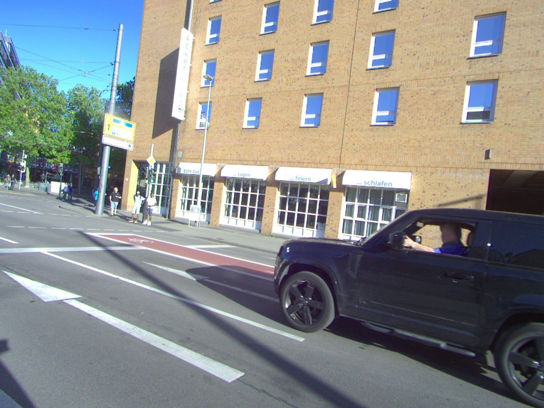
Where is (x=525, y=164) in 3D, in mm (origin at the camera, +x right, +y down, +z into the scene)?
(10108, -1505, 13852)

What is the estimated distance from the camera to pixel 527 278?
3670mm

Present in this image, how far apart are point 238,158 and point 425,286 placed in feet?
57.6

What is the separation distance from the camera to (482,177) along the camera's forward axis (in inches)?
572

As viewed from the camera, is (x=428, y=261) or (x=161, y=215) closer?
(x=428, y=261)

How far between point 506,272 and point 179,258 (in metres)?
7.58

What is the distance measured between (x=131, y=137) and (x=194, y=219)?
738 centimetres

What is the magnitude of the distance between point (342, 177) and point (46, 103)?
5699 centimetres

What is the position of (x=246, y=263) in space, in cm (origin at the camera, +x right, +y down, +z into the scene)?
(-79, 175, 1019)

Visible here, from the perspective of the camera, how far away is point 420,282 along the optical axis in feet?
13.1

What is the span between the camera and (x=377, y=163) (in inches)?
655

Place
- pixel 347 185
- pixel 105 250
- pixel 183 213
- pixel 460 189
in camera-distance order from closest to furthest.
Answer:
pixel 105 250
pixel 460 189
pixel 347 185
pixel 183 213

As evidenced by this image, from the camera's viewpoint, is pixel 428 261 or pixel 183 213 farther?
pixel 183 213

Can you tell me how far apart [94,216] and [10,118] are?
47289 mm

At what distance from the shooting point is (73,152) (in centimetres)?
4823

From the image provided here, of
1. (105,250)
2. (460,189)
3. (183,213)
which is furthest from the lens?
(183,213)

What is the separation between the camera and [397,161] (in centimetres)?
1619

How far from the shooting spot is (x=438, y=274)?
3.94 metres

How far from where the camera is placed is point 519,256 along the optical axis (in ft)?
12.1

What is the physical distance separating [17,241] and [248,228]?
42.5ft

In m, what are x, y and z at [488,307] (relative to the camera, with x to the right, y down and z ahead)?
(2.34, 1.08, 3.70)

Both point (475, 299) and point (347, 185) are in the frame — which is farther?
point (347, 185)

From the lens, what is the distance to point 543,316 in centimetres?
341
